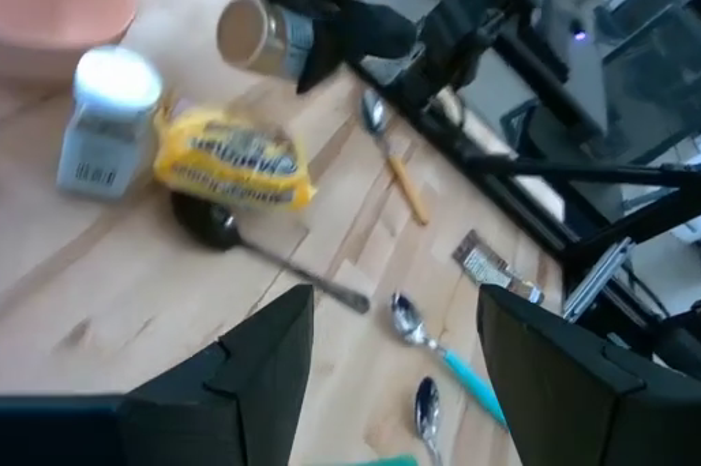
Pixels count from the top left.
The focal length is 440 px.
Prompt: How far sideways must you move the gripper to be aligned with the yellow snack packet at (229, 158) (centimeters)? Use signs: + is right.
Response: -11.2

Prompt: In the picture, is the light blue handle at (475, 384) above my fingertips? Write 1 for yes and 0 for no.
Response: 0

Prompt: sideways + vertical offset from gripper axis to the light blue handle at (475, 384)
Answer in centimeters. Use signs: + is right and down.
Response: (10.5, 24.7)

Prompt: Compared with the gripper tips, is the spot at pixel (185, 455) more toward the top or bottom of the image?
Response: bottom

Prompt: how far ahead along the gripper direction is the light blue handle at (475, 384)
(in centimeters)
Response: 26.4

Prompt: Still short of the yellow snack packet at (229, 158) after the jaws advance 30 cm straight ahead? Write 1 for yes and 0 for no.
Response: 0

